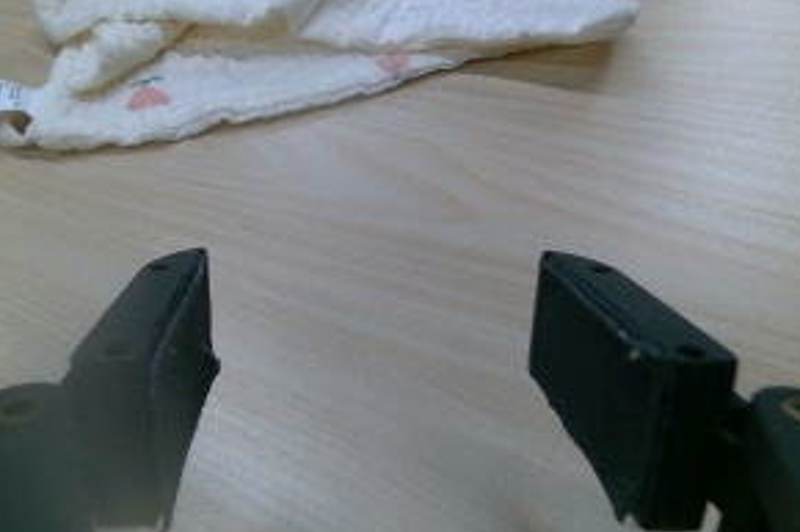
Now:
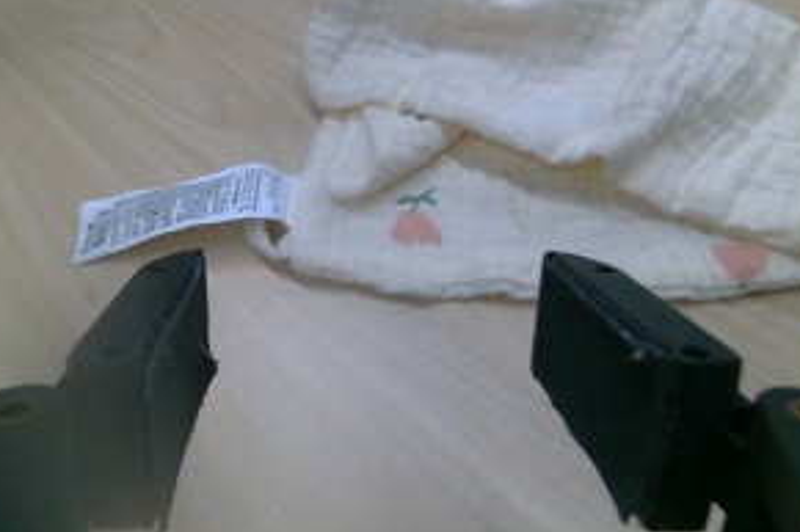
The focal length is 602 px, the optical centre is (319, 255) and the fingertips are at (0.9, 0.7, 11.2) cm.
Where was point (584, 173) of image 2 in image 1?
[278, 39]
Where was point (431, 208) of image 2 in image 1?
[159, 82]
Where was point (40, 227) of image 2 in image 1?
out of view
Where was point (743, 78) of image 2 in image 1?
out of view
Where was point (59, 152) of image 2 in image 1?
out of view
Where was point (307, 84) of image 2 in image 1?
[42, 27]
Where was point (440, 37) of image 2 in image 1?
out of view
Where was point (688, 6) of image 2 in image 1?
out of view
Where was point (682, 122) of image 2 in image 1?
out of view
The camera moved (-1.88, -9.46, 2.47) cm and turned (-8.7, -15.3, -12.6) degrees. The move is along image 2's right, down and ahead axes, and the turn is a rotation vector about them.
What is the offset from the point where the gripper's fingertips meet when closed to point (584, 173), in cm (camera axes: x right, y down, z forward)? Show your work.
Same point in image 1: (278, 39)
Lens distortion: small
Without the rotation = (278, 39) rotated by (8.7, 15.3, 12.6) degrees = (507, -65)
Shift in y = -65 - 173 = -238 px
Pixels from centre = -65 - 255 = -320 px
Depth = (focal length * move down - pixels from centre * move ahead) / shift = (602 * (-9.46) - (-320) * 2.47) / (-238) = (-5694.92 - (-790.4)) / (-238) = -4904.52 / (-238) = 20.6 cm
Right of the camera = (x - centre x) * depth / focal length = (584 - 319) * 20.6 / 602 = 9.1 cm
Down from the camera = (y - centre y) * depth / focal length = (173 - 255) * 20.6 / 602 = -2.8 cm
Offset = (right, down, depth) - fingertips = (9.1, -2.8, 20.6) - (0.9, 0.7, 11.2) = (8.2, -3.5, 9.4) cm
If I closed now, would that point be between the fingertips? no
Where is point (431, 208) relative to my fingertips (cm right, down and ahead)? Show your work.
Same point in image 1: (159, 82)
Lens distortion: small
Without the rotation = (159, 82) rotated by (8.7, 15.3, 12.6) degrees = (371, -31)
Shift in y = -31 - 208 = -239 px
Pixels from centre = -31 - 255 = -286 px
Depth = (focal length * move down - pixels from centre * move ahead) / shift = (602 * (-9.46) - (-286) * 2.47) / (-239) = (-5694.92 - (-706.42)) / (-239) = -4988.5 / (-239) = 20.9 cm
Right of the camera = (x - centre x) * depth / focal length = (431 - 319) * 20.9 / 602 = 3.9 cm
Down from the camera = (y - centre y) * depth / focal length = (208 - 255) * 20.9 / 602 = -1.6 cm
Offset = (right, down, depth) - fingertips = (3.9, -1.6, 20.9) - (0.9, 0.7, 11.2) = (3.0, -2.3, 9.7) cm
If I closed now, would that point be between the fingertips? no
